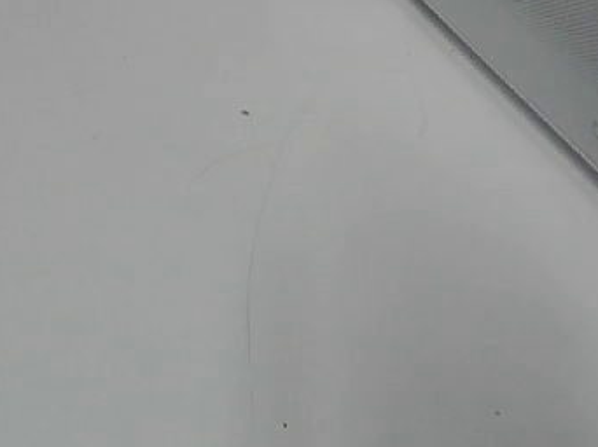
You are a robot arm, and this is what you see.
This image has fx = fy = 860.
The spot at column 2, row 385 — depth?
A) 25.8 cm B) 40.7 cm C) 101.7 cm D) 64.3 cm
B
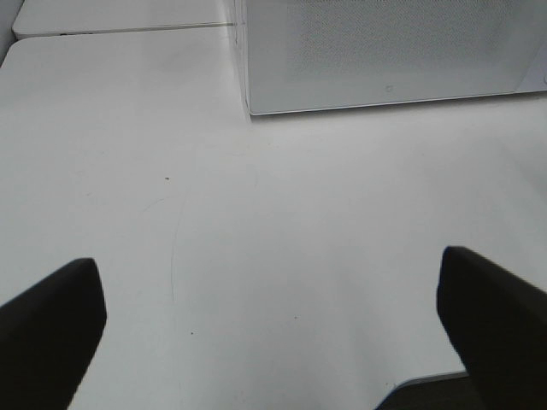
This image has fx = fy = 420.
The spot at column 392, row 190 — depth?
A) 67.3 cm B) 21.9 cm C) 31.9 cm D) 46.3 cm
D
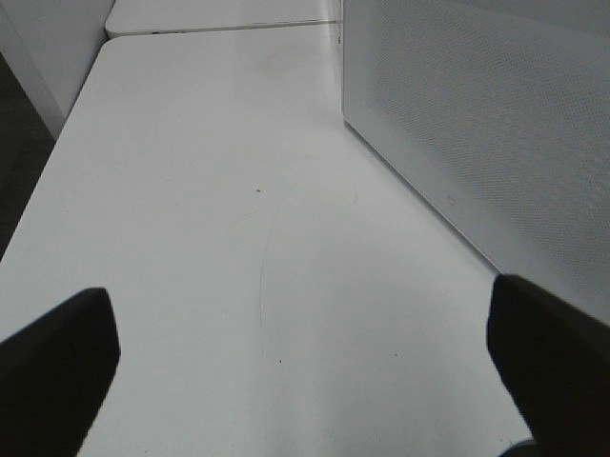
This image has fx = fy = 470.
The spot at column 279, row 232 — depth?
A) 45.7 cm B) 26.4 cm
A
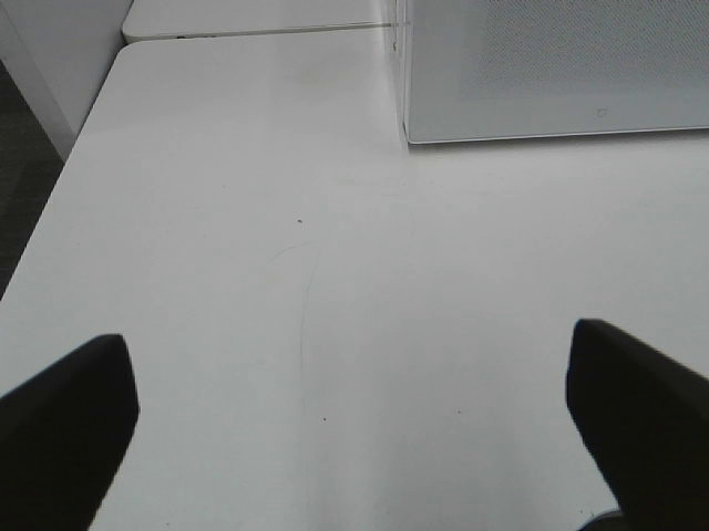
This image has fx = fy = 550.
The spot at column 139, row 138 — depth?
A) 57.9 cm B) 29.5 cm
A
